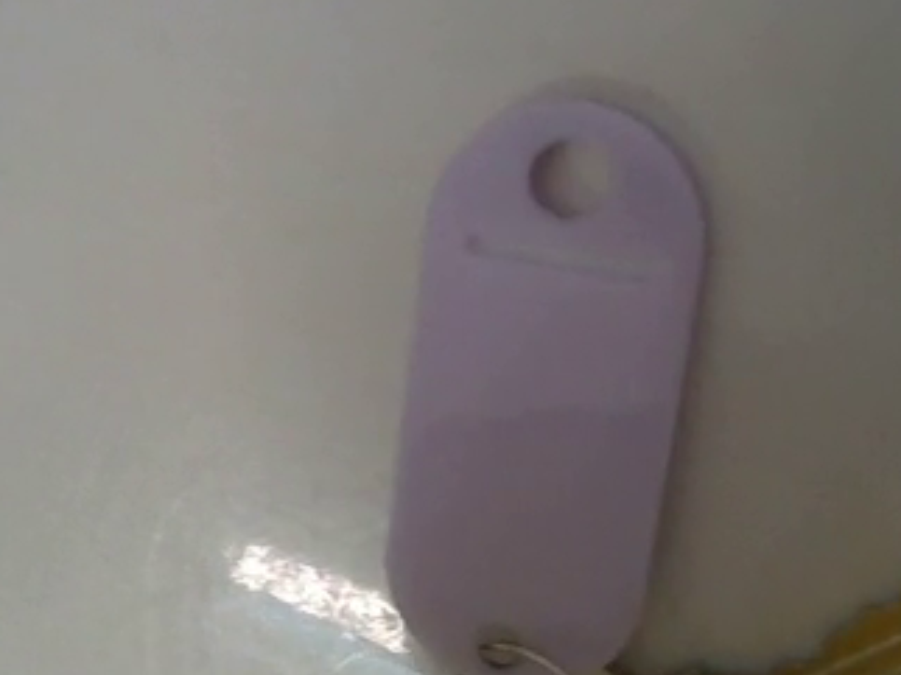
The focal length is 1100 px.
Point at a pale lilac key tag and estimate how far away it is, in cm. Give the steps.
Position in the image: (555, 320)
Edge pixels: (410, 377), (674, 410)
Span in the image = sqrt((674 - 410)^2 + (410 - 377)^2) = 266 px
Actual span: about 2.3 cm
Depth = focal length * actual span / span in the image = 1100 * 2.3 / 266 = 9.5 cm
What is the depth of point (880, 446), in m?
0.083
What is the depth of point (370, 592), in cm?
10.3
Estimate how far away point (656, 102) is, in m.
0.083
